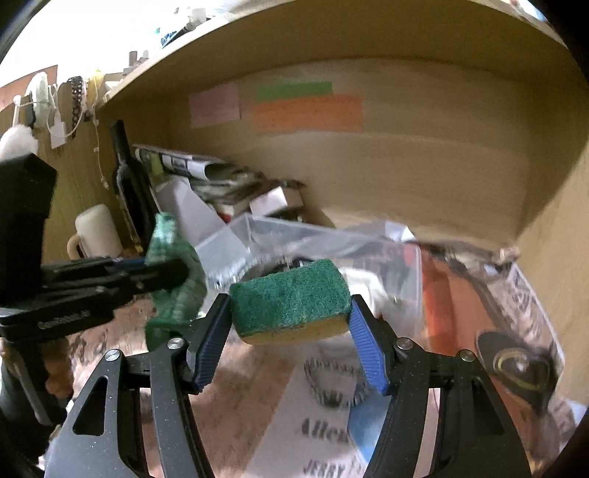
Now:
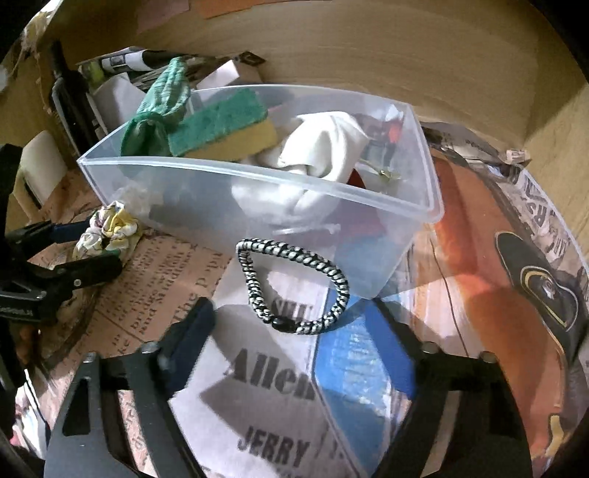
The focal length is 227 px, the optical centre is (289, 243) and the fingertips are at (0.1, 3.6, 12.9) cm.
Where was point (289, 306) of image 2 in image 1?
[334, 392]
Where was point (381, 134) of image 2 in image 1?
[397, 253]
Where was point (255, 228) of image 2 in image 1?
[313, 352]
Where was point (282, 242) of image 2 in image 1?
[332, 362]
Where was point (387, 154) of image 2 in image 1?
[400, 279]
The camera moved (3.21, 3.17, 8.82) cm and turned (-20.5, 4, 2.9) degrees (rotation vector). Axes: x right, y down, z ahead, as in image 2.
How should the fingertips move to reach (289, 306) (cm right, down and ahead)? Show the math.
Match in image 1: (334, 392)
Lens distortion: too large to triangulate
Depth by eye ≈ 12.2 cm
Right of the camera = (x − centre x) × depth ÷ focal length = (289 − 289) × 12.2 ÷ 227 = 0.0 cm
Down from the camera = (y − centre y) × depth ÷ focal length = (306 − 243) × 12.2 ÷ 227 = 3.4 cm
From the fingertips = (right, down, depth) − fingertips = (0.0, 3.4, 12.2) − (0.1, 3.6, 12.9) = (-0.1, -0.2, -0.7) cm
Between the fingers? yes
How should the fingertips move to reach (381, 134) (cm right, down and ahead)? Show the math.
Match in image 1: (397, 253)
Lens distortion: too large to triangulate
Depth by eye ≈ 19.4 cm
Right of the camera ≈ 9.2 cm
Down from the camera ≈ -10.9 cm
From the fingertips = (right, down, depth) − fingertips = (9.2, -10.9, 19.4) − (0.1, 3.6, 12.9) = (9.1, -14.5, 6.5) cm
Between the fingers? no
